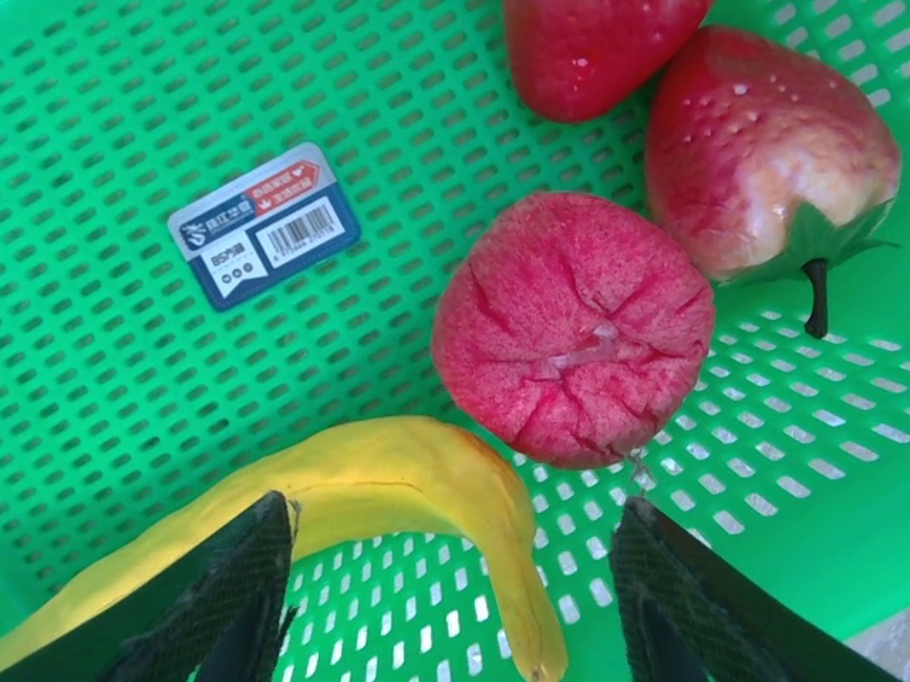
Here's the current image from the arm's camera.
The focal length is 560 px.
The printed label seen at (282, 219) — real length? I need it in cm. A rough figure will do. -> Probably 5 cm.
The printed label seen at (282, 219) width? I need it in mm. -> 34 mm or so.
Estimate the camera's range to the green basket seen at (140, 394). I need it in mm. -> About 186 mm.
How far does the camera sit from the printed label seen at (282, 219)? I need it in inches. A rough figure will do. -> I'd say 7 in.
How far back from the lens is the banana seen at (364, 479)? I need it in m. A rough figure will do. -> Looks like 0.15 m.
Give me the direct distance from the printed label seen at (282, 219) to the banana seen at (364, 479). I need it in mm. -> Straight line: 87 mm.
